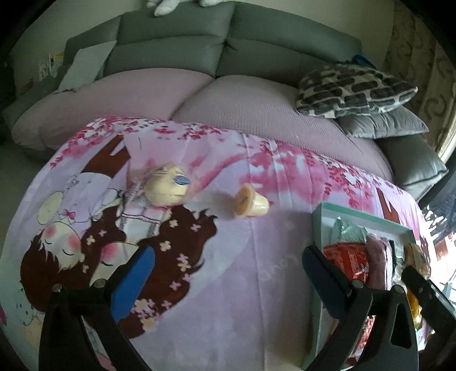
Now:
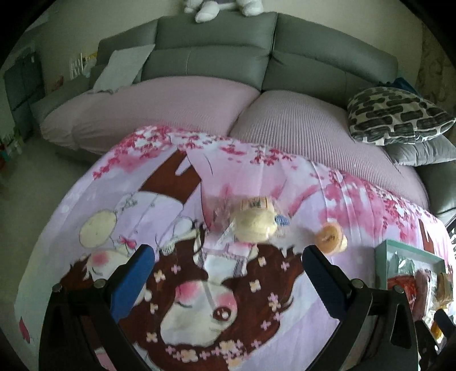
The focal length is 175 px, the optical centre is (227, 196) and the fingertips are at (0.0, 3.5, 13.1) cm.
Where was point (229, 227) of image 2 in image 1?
[143, 193]
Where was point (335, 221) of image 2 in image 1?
[259, 185]
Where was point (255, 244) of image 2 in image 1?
[169, 208]
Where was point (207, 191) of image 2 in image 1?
[133, 166]
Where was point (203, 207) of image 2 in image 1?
[128, 179]
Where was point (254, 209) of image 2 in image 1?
[156, 173]
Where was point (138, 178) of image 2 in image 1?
[82, 162]
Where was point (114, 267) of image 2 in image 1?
[60, 236]
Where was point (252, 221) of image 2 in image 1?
[154, 184]
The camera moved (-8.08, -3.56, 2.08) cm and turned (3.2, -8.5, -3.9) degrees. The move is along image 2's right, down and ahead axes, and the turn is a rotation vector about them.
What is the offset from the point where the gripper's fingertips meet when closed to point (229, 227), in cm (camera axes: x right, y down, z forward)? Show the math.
In image 1: (143, 193)
Lens distortion: too large to triangulate
Depth ≈ 18.4 cm
Right of the camera = (x - centre x) × depth / focal length = (229 - 227) × 18.4 / 175 = 0.2 cm
Down from the camera = (y - centre y) × depth / focal length = (227 - 196) × 18.4 / 175 = 3.3 cm
From the fingertips = (right, down, depth) - fingertips = (0.2, 3.3, 18.4) - (0.0, 3.5, 13.1) = (0.2, -0.2, 5.3) cm
Is that point where the fingertips would close? no
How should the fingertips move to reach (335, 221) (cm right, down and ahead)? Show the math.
In image 1: (259, 185)
Lens distortion: too large to triangulate
Depth ≈ 23.7 cm
Right of the camera ≈ 17.1 cm
Down from the camera ≈ 3.9 cm
From the fingertips = (right, down, depth) - fingertips = (17.1, 3.9, 23.7) - (0.0, 3.5, 13.1) = (17.1, 0.4, 10.6) cm
Is that point where the fingertips would close? no
